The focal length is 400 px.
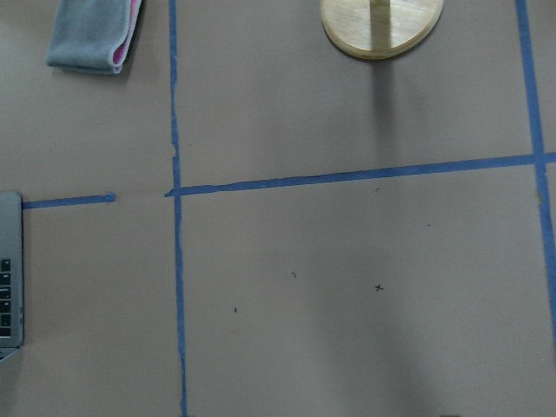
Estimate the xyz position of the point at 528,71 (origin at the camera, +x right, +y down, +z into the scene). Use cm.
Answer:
(25.5, -13.8, 40.9)

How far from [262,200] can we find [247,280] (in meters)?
0.095

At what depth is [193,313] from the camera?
484 millimetres

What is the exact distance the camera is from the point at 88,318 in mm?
521

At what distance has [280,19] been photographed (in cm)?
48.3

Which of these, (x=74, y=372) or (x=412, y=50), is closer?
(x=412, y=50)

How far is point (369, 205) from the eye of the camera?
1.441 ft

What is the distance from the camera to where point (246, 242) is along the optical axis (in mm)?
473

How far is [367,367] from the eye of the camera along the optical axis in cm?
42.8

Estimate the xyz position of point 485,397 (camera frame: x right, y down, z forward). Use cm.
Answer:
(20.4, 18.9, 39.7)

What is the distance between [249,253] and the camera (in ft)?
1.545

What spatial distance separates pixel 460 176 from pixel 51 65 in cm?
54.3

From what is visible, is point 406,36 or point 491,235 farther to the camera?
point 406,36

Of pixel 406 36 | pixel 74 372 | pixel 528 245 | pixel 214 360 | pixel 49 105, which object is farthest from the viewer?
pixel 49 105

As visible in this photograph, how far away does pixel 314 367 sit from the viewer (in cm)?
44.2

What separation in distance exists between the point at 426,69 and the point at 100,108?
414 millimetres

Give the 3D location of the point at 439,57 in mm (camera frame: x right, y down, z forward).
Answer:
(172, -161, 432)

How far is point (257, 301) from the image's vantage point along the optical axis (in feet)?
1.522

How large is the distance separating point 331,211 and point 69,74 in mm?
413

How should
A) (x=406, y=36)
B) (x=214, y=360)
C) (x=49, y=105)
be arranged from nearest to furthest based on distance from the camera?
(x=406, y=36) → (x=214, y=360) → (x=49, y=105)

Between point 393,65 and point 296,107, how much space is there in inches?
4.58

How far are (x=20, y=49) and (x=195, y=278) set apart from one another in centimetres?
43.3

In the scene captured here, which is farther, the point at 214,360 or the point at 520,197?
the point at 214,360
